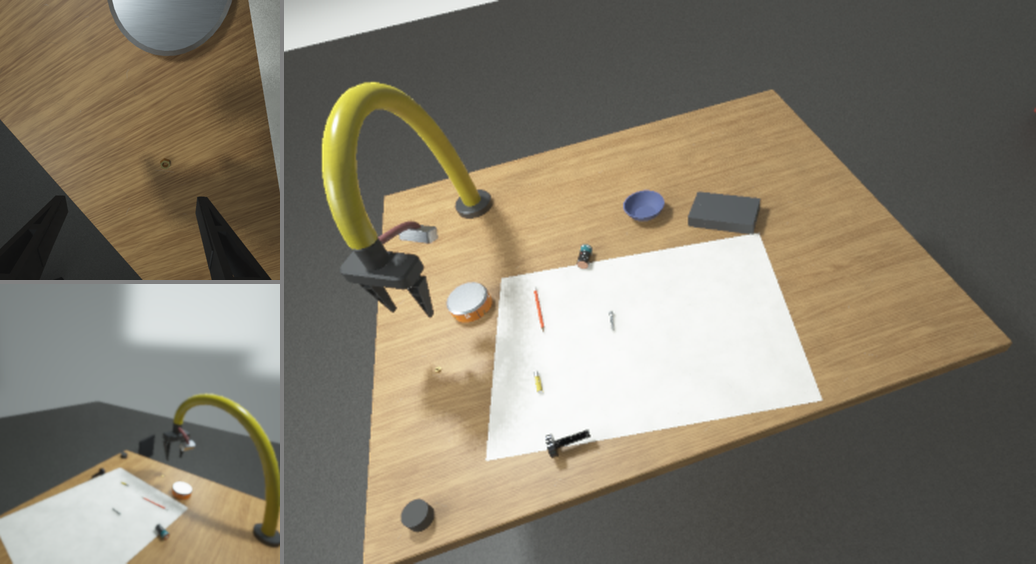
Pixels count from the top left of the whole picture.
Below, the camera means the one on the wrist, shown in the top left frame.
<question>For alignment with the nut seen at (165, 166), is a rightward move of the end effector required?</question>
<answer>Yes.</answer>
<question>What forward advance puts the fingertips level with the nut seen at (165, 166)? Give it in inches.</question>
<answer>4.5 in.</answer>
